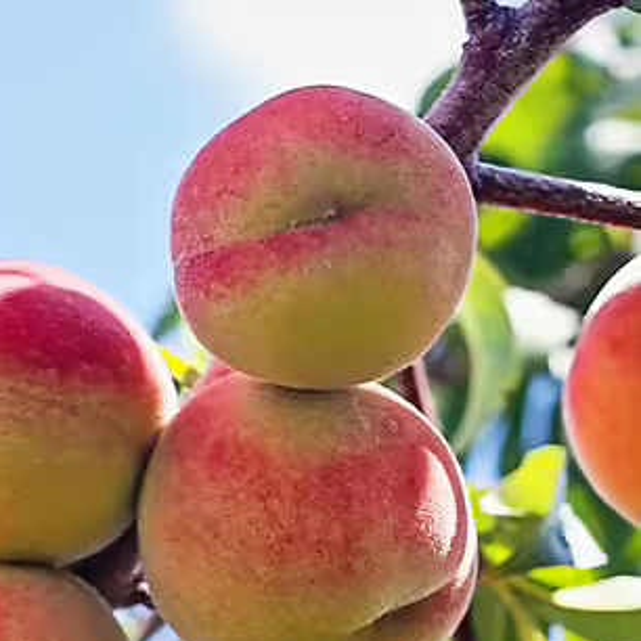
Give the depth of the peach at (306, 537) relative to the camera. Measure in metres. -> 0.590
